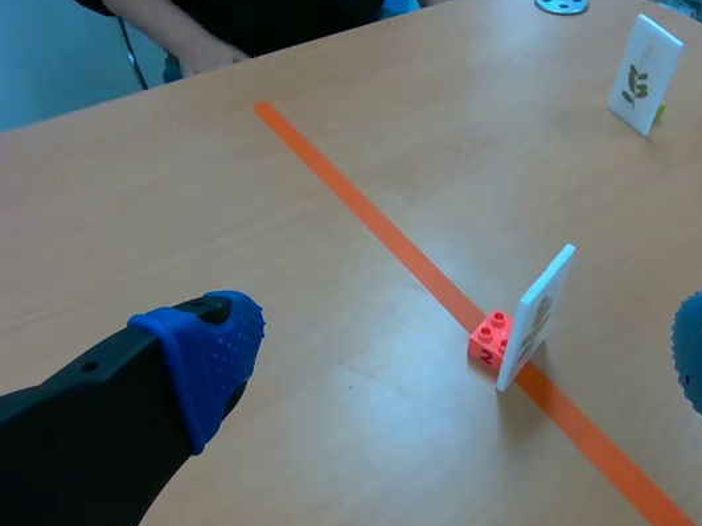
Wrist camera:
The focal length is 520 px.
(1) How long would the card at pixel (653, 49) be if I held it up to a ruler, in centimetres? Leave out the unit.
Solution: 9.3
